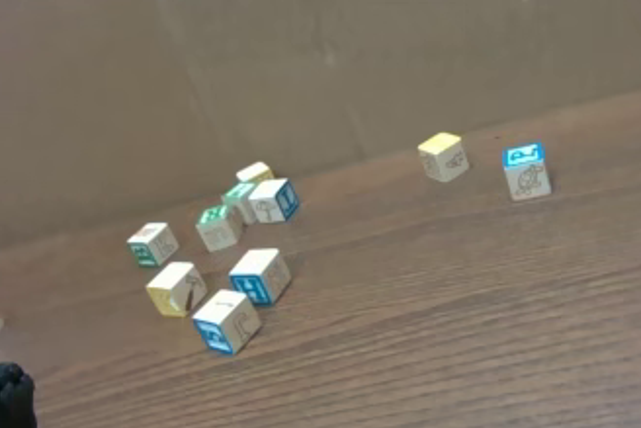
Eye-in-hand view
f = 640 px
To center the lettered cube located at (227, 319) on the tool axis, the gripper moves 97 millimetres left and 202 millimetres down.
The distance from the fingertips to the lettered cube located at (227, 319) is 356 millimetres.
